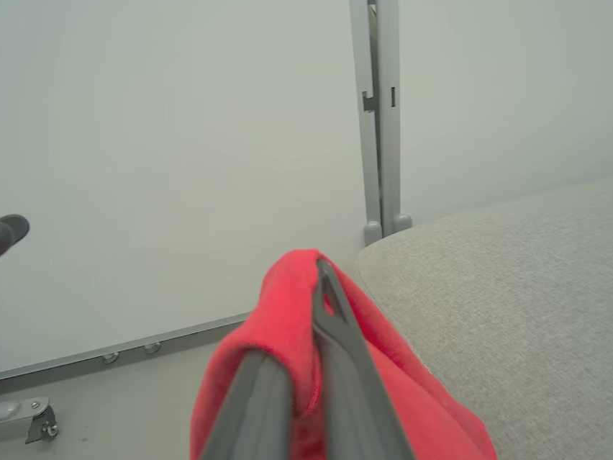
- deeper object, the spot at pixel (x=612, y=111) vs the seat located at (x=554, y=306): spot at pixel (x=612, y=111)
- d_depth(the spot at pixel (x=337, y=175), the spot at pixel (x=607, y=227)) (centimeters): 33.8
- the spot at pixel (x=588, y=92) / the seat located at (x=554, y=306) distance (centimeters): 68.7
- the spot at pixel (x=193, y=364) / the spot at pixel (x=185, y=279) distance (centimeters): 20.9
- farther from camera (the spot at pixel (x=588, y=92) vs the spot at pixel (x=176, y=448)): spot at pixel (x=588, y=92)
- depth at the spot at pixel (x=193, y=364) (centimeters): 78.9
